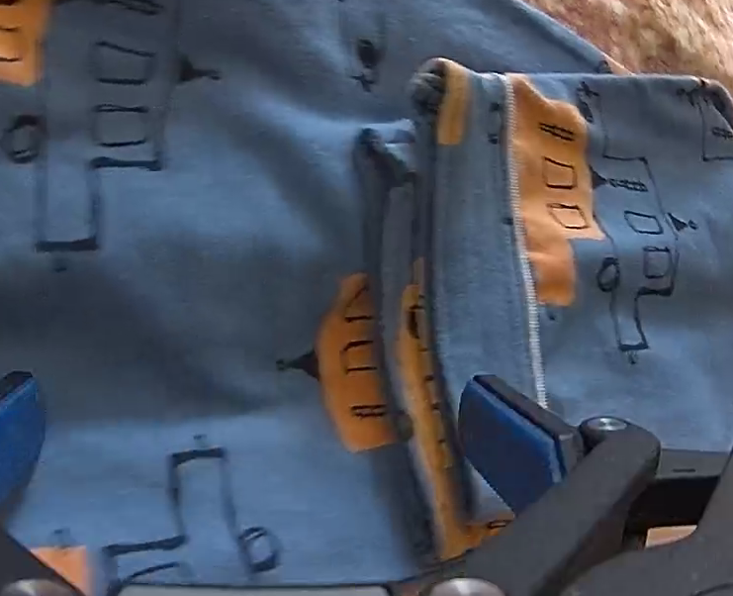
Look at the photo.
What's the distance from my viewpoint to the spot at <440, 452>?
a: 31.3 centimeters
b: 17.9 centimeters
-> b: 17.9 centimeters
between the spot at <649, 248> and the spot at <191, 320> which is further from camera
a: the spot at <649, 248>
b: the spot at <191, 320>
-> a: the spot at <649, 248>
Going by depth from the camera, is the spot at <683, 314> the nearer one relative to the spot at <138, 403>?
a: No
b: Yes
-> a: No
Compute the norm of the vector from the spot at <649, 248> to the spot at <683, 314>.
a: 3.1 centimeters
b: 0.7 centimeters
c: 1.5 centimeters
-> a: 3.1 centimeters
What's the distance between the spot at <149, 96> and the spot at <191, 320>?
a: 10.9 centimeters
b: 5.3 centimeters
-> b: 5.3 centimeters
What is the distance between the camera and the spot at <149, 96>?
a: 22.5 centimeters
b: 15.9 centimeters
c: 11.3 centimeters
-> b: 15.9 centimeters
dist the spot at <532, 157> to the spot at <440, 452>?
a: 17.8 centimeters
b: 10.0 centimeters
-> b: 10.0 centimeters
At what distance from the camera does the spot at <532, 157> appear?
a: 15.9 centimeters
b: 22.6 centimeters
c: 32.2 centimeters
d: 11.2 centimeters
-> b: 22.6 centimeters
